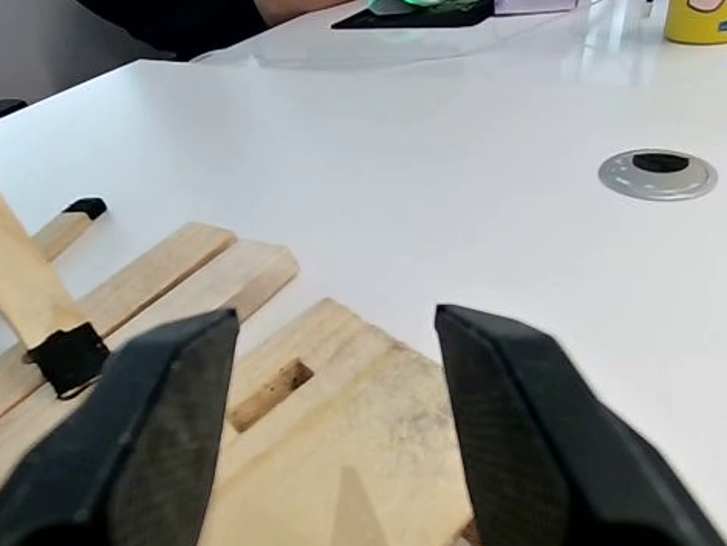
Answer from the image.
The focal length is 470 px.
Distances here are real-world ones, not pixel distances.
- Between the spot at pixel (200, 449) and the spot at pixel (616, 310), how far is it?
- ~20 cm
- What is the direct line distance between the spot at pixel (655, 79) and the spot at pixel (385, 344)?
- ~37 cm
- Which has the larger depth value, the spot at pixel (200, 449) or the spot at pixel (605, 14)?
- The spot at pixel (605, 14)
- farther from camera: the spot at pixel (461, 526) or the spot at pixel (616, 310)?
- The spot at pixel (616, 310)
